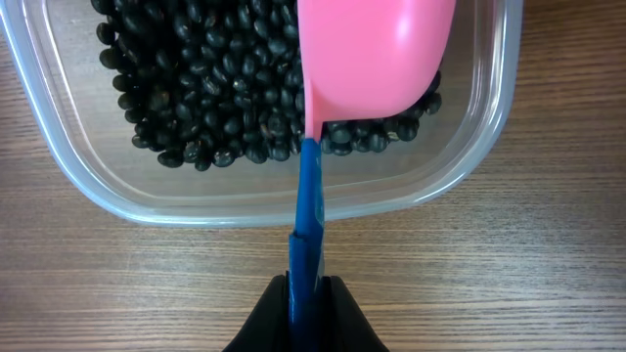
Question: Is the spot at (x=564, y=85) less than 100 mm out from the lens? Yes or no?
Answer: no

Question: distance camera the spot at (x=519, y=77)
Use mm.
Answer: Depth: 161 mm.

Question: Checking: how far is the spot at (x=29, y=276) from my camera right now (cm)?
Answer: Close to 23.1 cm.

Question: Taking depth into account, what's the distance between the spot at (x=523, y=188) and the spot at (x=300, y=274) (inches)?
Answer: Approximately 6.4 in.

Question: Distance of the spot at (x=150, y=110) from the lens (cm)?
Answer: Close to 13.7 cm.

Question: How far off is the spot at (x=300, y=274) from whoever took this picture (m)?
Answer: It's roughly 0.073 m from the lens.

